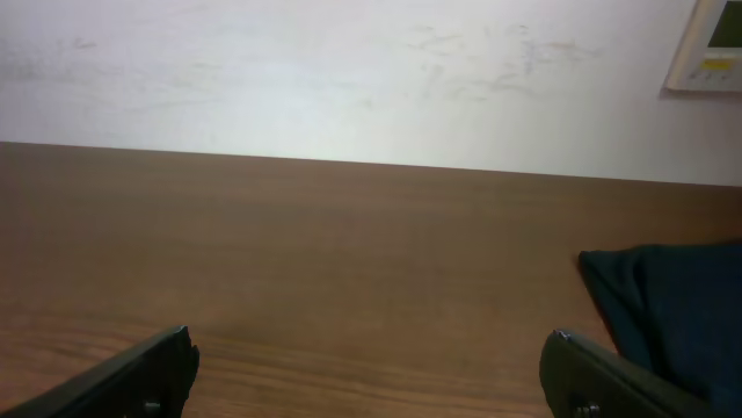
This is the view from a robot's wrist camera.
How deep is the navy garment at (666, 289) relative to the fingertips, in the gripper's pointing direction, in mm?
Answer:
About 214 mm.
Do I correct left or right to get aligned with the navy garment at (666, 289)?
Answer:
I'd say right.
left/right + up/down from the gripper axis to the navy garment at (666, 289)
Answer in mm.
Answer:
Move 276 mm right and 142 mm down.
